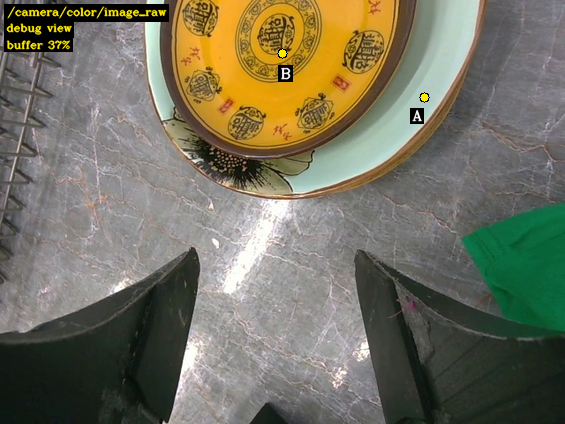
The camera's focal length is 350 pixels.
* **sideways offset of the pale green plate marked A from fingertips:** right: 71 mm
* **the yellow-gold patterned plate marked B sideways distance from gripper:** right: 4 mm
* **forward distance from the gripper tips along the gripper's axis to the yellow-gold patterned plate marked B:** 119 mm
